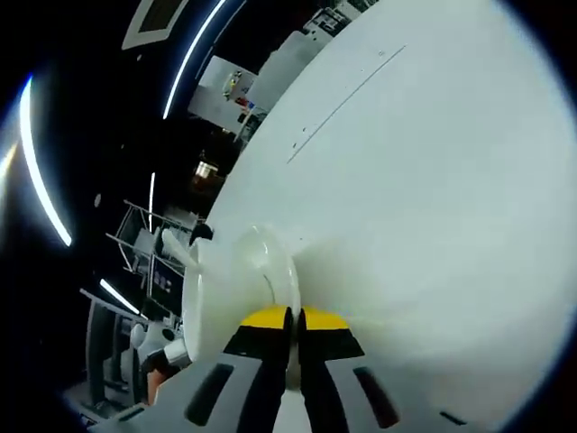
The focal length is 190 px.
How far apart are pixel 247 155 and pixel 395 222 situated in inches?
29.99

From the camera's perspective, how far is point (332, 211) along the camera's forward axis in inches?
7.27

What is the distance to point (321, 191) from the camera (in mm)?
213

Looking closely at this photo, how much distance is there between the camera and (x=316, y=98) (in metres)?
0.348

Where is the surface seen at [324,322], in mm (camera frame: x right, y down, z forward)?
(16, 55, 89)

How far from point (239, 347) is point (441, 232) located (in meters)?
0.123

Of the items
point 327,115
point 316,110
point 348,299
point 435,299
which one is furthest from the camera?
point 316,110

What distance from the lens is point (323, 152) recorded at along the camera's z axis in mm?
242

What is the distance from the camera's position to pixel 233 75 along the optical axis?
276.3cm

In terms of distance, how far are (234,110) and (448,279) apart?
18.166 feet

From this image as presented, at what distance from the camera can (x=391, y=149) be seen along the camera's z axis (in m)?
0.144

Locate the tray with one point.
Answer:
(211, 312)

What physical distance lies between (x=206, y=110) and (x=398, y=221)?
19.020 feet

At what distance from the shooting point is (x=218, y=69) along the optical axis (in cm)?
268.4

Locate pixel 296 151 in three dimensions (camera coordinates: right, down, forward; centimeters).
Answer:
(0.6, -11.7, 32.2)

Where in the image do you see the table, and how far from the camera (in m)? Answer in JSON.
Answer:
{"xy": [434, 198], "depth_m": 0.099}

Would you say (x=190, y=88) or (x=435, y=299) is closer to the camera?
(x=435, y=299)

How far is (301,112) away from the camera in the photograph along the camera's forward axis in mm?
394

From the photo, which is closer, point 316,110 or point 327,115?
point 327,115
